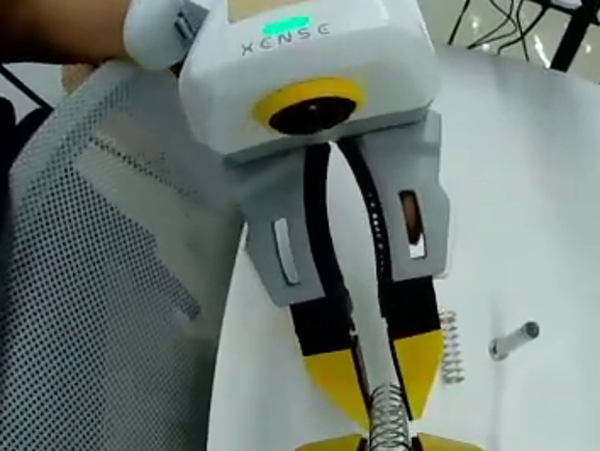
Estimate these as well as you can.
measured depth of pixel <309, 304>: 139 millimeters.
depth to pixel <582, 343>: 212 millimeters.
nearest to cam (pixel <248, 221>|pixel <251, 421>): Pixel <248, 221>.
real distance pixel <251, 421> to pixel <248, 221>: 159 millimeters.
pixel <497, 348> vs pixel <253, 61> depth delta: 147 millimeters.
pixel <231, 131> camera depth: 93 millimeters.
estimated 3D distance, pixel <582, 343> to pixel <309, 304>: 240 millimeters.
